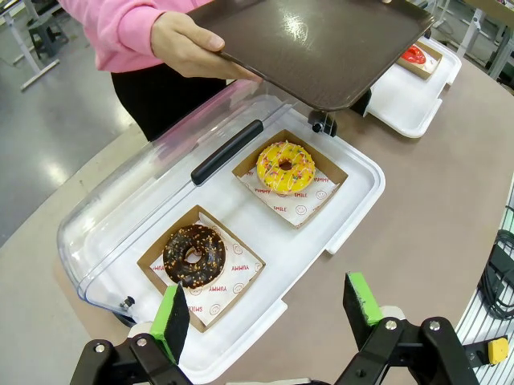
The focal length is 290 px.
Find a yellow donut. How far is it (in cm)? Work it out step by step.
Location: (286, 168)
Opposite edges: (266, 148), (305, 187)
Apparent size = √((305 − 266)² + (187 − 148)²) = 55 px
True size ≈ 9.0 cm
Depth = focal length × true size ÷ apparent size = 290 × 9.0 ÷ 55 = 47.5 cm
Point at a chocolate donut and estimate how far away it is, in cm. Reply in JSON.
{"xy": [197, 274], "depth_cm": 38.4}
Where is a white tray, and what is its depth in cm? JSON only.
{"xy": [287, 249], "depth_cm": 43.1}
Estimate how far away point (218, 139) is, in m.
0.31
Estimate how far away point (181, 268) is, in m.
0.39
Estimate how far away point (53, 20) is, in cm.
222.4
